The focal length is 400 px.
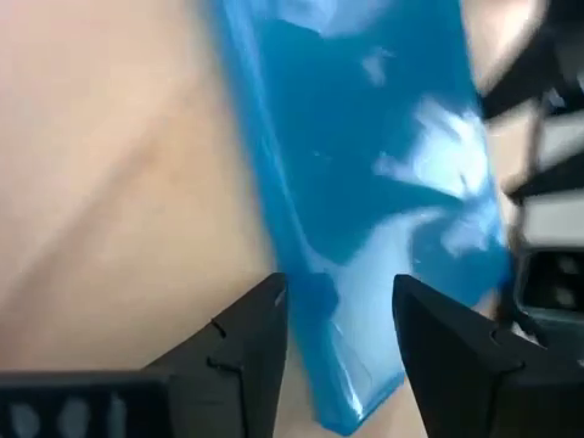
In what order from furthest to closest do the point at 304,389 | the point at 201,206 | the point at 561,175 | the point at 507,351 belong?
the point at 561,175 → the point at 304,389 → the point at 201,206 → the point at 507,351

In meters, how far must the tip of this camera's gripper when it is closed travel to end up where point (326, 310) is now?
0.008

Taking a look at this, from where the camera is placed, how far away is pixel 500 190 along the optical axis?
0.193m

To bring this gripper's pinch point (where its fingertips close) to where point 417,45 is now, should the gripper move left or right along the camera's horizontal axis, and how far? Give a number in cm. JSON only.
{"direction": "right", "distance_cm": 3.2}

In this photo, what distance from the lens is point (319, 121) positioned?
0.114m

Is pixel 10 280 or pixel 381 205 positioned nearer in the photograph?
pixel 10 280

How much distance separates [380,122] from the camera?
0.130m

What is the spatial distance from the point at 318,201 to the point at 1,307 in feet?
0.246

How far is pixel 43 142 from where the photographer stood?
7.1 centimetres

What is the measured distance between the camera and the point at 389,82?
0.133 m

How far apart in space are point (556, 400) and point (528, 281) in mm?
158

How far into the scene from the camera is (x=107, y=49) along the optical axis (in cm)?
7.9

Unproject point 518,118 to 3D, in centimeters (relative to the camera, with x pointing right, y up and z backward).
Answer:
(12.3, 5.4, -20.8)

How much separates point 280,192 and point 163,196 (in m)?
0.032

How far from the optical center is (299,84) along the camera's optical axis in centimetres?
11.0

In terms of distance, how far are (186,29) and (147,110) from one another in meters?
0.022

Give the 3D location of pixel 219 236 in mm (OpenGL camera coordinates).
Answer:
(-17, -4, -92)

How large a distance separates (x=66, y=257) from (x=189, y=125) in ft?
0.121

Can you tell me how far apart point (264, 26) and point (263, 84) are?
15 millimetres

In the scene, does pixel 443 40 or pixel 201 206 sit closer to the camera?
pixel 201 206

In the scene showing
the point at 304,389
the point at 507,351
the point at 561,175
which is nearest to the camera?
the point at 507,351

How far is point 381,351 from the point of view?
0.407 feet

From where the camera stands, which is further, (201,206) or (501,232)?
(501,232)

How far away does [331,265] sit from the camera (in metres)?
0.114

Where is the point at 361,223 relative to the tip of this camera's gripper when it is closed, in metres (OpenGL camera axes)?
(0.008, 0.019, -0.014)

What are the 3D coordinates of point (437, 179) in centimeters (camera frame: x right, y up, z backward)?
(5.5, 1.5, -14.8)

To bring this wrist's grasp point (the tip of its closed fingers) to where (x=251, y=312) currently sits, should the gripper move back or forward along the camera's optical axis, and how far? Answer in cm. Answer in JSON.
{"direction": "back", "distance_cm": 3.0}
